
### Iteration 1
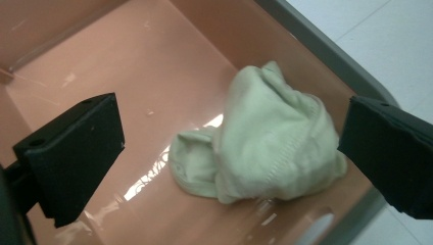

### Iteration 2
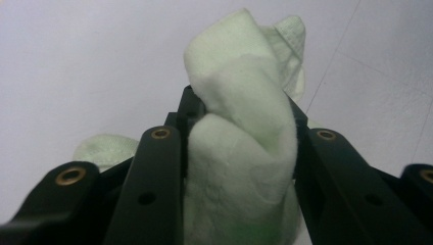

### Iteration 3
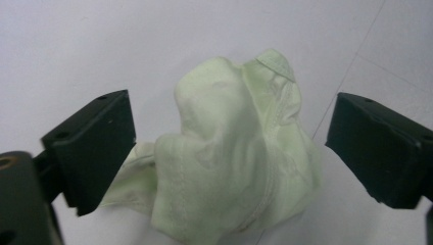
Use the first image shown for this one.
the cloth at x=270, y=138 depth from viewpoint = 13.3 cm
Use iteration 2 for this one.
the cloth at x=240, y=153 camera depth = 7.2 cm
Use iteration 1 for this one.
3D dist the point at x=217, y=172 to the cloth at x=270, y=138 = 4.6 cm
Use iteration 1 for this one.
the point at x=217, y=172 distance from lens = 15.4 cm
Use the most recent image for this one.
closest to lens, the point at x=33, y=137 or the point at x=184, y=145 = the point at x=184, y=145
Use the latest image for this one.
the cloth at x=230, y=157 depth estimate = 8.7 cm
